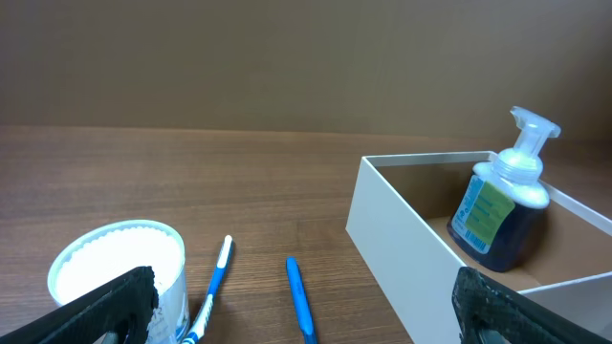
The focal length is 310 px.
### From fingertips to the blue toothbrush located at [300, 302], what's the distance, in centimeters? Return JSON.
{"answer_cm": 19.4}

